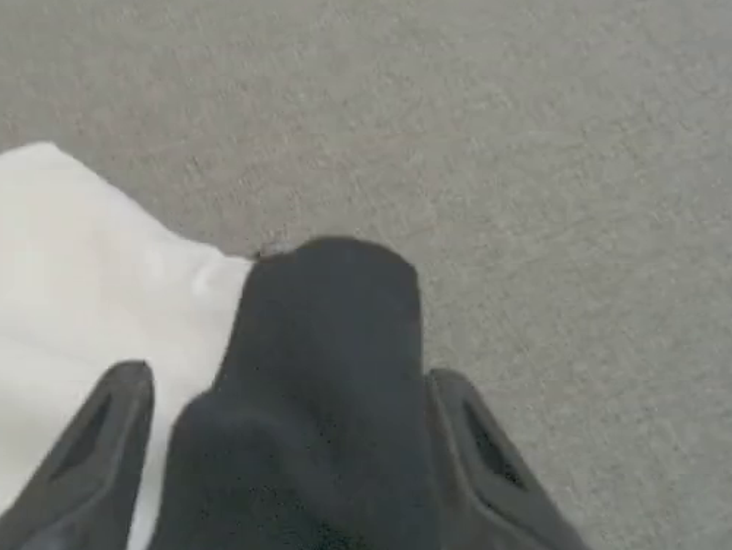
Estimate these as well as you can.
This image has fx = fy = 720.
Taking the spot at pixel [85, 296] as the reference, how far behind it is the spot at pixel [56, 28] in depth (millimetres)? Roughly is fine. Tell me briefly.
The spot at pixel [56, 28] is 95 mm farther back.
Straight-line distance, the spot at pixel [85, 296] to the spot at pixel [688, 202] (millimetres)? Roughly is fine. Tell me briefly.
I get 189 mm.
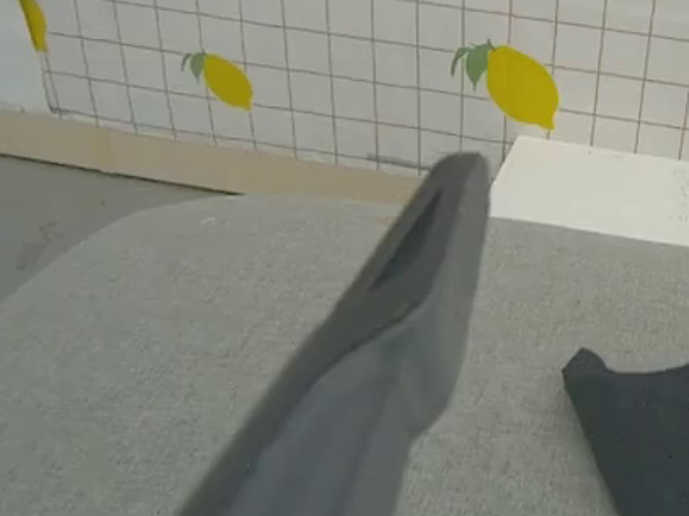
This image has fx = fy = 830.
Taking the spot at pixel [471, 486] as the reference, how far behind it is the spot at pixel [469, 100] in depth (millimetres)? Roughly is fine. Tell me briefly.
The spot at pixel [469, 100] is 638 mm farther back.
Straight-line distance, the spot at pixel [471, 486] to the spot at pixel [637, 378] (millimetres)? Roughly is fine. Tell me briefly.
I get 68 mm.
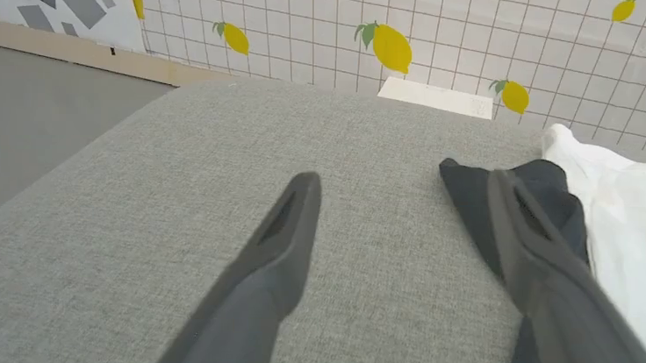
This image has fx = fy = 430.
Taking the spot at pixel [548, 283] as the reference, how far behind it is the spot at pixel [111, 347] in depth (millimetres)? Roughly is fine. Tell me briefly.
The spot at pixel [111, 347] is 113 mm farther back.
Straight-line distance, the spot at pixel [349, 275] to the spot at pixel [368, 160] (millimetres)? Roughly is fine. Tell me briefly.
I get 97 mm.
